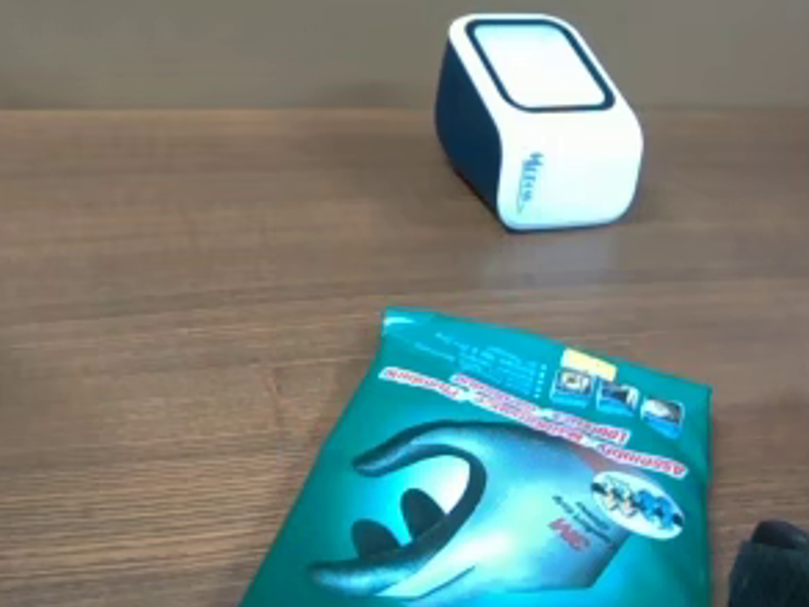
Could you tell me the width of the white barcode scanner in cm? Roughly is fine. Digits only. Answer: 11
